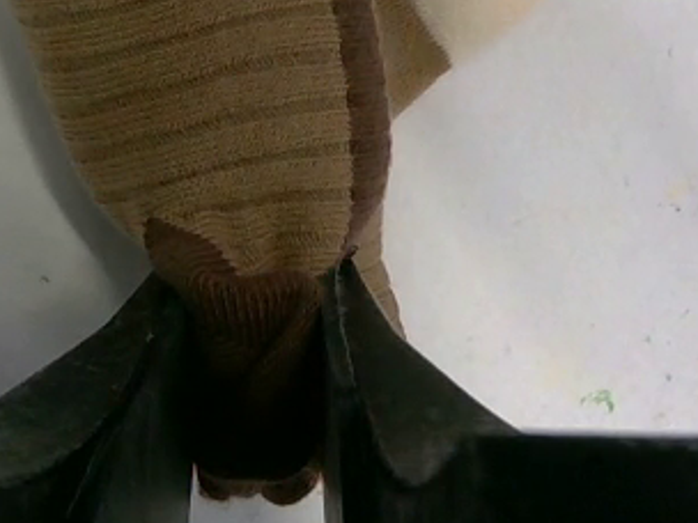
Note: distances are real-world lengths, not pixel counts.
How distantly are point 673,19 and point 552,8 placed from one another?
0.036 meters

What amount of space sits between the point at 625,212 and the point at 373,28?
0.101 metres

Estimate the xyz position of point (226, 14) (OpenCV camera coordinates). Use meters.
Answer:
(-0.017, -0.034, 0.122)

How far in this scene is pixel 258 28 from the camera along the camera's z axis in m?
0.123

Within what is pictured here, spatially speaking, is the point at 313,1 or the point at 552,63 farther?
the point at 552,63

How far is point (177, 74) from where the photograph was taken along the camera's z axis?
0.123m

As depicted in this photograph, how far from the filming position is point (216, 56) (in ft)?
0.403

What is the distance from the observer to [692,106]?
213 mm

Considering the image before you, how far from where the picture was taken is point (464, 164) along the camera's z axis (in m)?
0.185

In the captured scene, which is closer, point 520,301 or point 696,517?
point 696,517

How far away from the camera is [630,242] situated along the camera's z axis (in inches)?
8.31

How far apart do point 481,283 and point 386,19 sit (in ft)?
0.207

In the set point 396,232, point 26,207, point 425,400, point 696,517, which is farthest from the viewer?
point 396,232

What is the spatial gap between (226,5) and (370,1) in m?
0.022

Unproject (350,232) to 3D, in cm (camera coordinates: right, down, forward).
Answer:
(0.0, -0.4, 13.1)

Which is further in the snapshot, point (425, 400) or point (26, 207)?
point (26, 207)

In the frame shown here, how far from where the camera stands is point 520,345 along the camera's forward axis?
0.201 meters

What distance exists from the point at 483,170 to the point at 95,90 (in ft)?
0.294

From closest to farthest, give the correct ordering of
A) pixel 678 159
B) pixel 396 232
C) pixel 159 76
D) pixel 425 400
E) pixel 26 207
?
pixel 425 400
pixel 159 76
pixel 26 207
pixel 396 232
pixel 678 159

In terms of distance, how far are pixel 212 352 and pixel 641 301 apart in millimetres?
142

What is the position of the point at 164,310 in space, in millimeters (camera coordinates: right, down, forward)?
(-23, 6, 114)

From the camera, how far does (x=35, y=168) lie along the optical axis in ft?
0.472

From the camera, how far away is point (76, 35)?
122 mm
